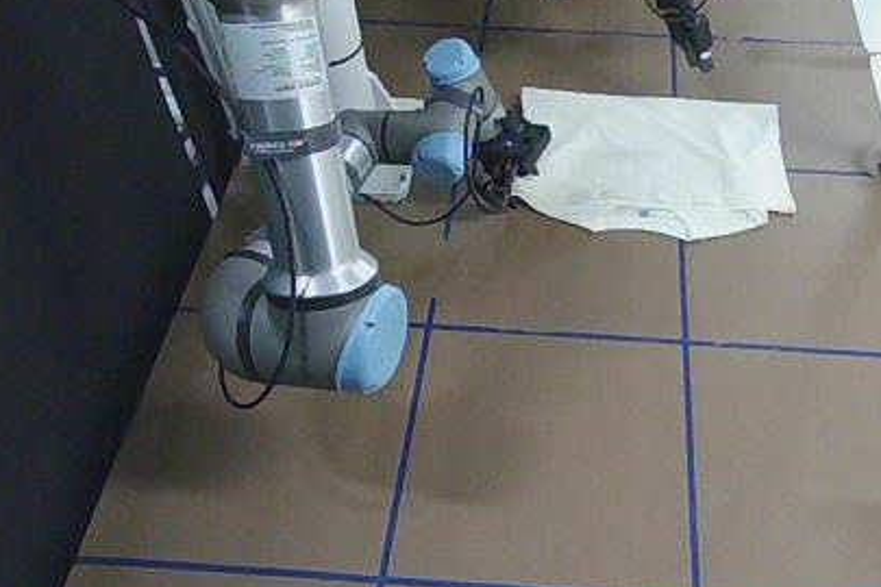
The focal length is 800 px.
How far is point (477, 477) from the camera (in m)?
1.10
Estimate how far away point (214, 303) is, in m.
0.84
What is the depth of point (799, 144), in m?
1.50
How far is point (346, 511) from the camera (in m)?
1.07
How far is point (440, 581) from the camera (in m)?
1.02
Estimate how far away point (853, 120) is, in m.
1.54
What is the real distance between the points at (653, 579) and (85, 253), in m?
0.86
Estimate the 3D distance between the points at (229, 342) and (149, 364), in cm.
50.4
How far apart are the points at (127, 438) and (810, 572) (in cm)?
95.2
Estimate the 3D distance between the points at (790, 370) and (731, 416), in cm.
13.1
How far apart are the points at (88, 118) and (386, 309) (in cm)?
56.8
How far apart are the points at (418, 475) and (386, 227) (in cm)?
47.0
